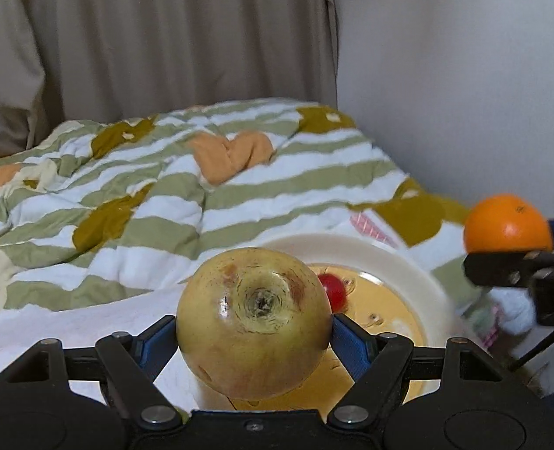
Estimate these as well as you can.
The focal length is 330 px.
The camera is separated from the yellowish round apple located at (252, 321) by 11.5 cm.
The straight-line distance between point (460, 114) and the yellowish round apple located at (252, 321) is 81.1 cm.
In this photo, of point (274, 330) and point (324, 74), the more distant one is point (324, 74).
